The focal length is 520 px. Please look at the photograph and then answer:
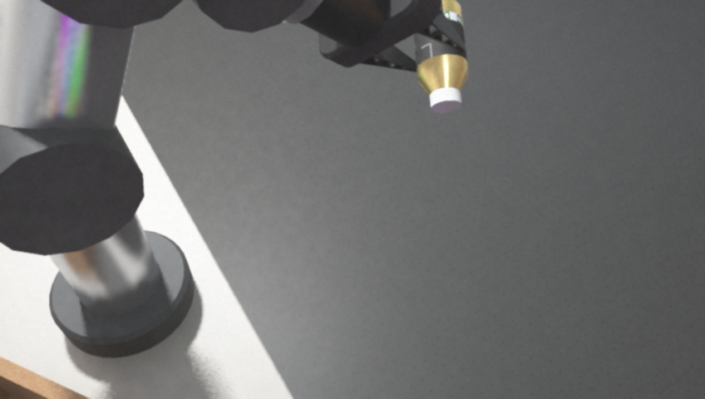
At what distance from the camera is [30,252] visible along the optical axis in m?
0.333

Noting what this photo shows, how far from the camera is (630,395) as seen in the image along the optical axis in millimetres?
1229

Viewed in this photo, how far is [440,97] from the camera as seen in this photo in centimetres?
50.2

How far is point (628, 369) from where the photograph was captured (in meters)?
1.270

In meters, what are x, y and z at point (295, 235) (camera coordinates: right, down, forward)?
(-0.163, 0.103, 1.482)

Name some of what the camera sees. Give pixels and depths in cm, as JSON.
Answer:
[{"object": "bottle", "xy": [442, 65], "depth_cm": 49.8}]

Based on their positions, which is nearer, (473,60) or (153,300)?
(153,300)

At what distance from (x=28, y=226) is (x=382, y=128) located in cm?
153.1

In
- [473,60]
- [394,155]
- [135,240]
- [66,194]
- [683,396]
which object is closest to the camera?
[66,194]

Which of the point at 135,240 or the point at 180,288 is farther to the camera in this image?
the point at 180,288

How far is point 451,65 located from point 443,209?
1101 mm

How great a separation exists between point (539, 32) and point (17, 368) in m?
2.307

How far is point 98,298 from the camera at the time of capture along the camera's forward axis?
0.429 meters

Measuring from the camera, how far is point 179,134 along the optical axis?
172.8 cm

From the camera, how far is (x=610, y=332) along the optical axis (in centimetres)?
133.2

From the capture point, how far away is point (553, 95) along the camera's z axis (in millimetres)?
1965

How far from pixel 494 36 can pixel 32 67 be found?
2.173m

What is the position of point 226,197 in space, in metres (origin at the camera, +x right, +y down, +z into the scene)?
(-0.380, -0.006, 1.561)
